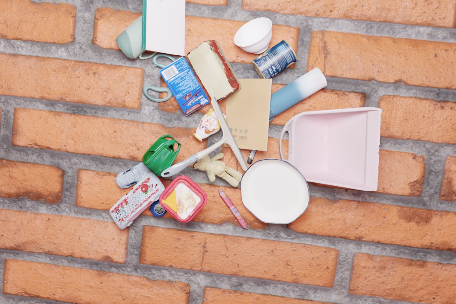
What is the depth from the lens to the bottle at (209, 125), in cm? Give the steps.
Opposite edges: (217, 117), (196, 138)
Actual size across the line of sight ≈ 9.0 cm
Size in the image = √((217 − 196)² + (138 − 117)²) = 30 px
Focal length ≈ 390 px
Distance from the camera = focal length × actual size / size in the image = 390 × 9.0 / 30 = 117.0 cm
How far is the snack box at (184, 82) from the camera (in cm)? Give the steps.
Opposite edges: (171, 63), (198, 109)
Actual size across the line of sight ≈ 16.0 cm
Size in the image = √((198 − 171)² + (109 − 63)²) = 53 px
Distance from the camera = focal length × actual size / size in the image = 390 × 16.0 / 53 = 117.7 cm
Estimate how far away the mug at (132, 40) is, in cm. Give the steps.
Opposite edges: (116, 42), (142, 19)
Actual size across the line of sight ≈ 10.3 cm
Size in the image = √((142 − 116)² + (42 − 19)²) = 35 px
Distance from the camera = focal length × actual size / size in the image = 390 × 10.3 / 35 = 114.8 cm
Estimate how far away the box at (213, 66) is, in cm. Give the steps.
Opposite edges: (198, 45), (228, 95)
Actual size across the line of sight ≈ 17.2 cm
Size in the image = √((228 − 198)² + (95 − 45)²) = 58 px
Distance from the camera = focal length × actual size / size in the image = 390 × 17.2 / 58 = 115.7 cm
